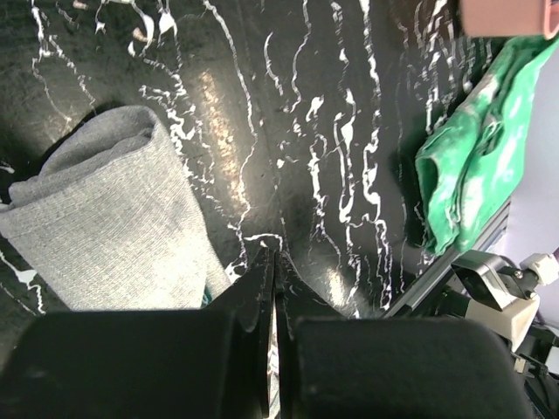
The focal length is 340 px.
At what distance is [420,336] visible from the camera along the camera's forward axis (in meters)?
0.03

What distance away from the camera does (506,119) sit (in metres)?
0.41

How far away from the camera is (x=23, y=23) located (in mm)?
143

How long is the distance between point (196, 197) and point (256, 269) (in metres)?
0.12

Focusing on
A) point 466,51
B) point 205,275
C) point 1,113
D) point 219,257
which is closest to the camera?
point 1,113

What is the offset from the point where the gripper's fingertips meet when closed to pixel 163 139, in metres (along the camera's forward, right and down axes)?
(0.013, -0.054, -0.054)

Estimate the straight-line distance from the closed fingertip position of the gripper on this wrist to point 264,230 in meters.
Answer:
0.12

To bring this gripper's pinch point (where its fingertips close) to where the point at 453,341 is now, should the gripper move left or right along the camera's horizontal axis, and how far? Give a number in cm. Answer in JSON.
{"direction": "right", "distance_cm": 1.8}

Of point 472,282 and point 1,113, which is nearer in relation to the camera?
point 1,113

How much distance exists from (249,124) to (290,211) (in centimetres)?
8.1

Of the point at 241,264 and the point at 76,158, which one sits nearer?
the point at 76,158

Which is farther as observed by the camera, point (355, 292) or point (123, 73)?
point (355, 292)

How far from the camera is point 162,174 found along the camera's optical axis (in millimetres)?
166

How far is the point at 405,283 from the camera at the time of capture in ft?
1.51

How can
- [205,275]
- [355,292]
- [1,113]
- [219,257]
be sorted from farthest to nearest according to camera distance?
[355,292] → [219,257] → [205,275] → [1,113]

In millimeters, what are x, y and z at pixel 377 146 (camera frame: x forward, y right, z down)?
(335, 96, -66)

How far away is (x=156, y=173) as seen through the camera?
0.16 meters

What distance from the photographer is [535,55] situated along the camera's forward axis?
44.7cm

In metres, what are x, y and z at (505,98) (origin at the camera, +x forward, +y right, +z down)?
(0.427, 0.285, -0.145)

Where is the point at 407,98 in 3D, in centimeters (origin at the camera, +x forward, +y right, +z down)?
(34.8, 13.0, -11.8)

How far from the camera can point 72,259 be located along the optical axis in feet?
0.49

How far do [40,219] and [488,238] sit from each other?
0.73 m

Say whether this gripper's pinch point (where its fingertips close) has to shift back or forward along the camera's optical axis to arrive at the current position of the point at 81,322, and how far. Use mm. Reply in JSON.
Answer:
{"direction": "back", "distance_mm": 116}

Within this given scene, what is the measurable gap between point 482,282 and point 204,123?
9.30 inches

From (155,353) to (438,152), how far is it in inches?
15.48

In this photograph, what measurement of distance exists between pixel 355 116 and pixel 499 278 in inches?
6.88

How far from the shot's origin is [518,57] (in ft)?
1.49
